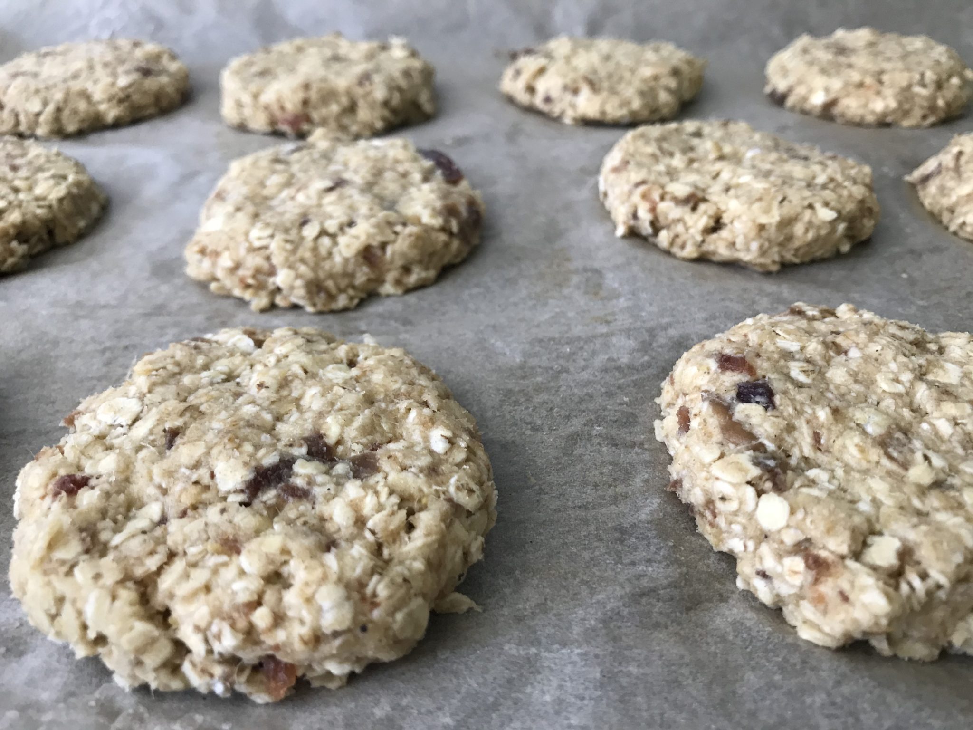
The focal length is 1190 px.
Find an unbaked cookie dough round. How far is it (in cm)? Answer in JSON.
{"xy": [251, 515], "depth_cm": 15.5}
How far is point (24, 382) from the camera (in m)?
0.200
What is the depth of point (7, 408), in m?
0.194
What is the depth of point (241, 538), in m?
0.153
